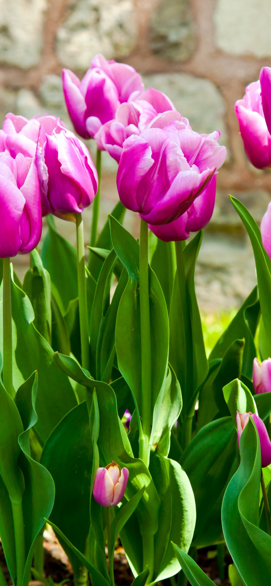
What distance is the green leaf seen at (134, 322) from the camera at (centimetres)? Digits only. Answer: 55.3
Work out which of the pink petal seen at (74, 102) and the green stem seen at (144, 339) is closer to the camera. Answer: green stem
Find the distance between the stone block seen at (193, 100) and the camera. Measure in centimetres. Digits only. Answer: 151.8
